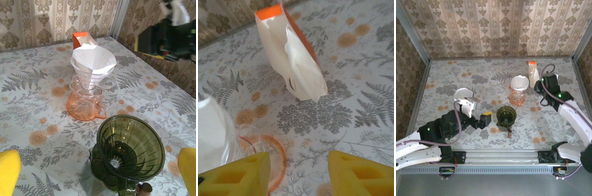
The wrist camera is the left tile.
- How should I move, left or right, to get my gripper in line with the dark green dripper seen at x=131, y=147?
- Right.
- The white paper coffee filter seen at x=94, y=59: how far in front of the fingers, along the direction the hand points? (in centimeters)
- Approximately 31 centimeters.
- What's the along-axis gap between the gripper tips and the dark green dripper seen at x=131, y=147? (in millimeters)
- Approximately 150 millimeters.
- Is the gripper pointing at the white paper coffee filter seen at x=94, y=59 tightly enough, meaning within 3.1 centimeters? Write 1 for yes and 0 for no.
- 1
